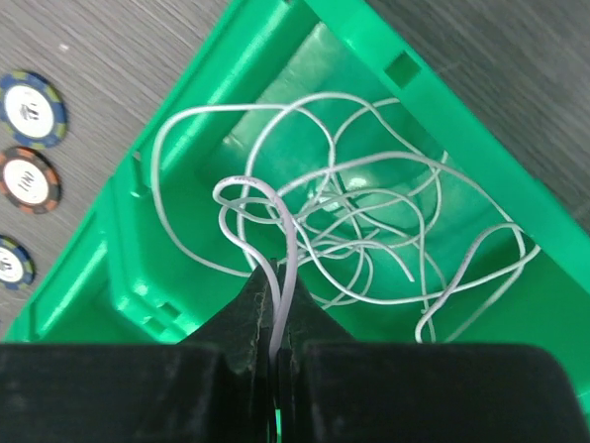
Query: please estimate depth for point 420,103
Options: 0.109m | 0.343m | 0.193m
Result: 0.109m
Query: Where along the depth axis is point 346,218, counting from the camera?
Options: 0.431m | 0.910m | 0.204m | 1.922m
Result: 0.204m
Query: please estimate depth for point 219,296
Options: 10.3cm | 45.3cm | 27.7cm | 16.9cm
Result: 16.9cm
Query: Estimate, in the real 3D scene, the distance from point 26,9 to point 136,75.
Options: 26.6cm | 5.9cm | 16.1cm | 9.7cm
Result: 5.9cm
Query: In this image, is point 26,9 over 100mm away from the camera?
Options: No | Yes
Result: Yes
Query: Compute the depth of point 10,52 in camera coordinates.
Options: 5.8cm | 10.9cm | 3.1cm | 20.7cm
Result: 20.7cm
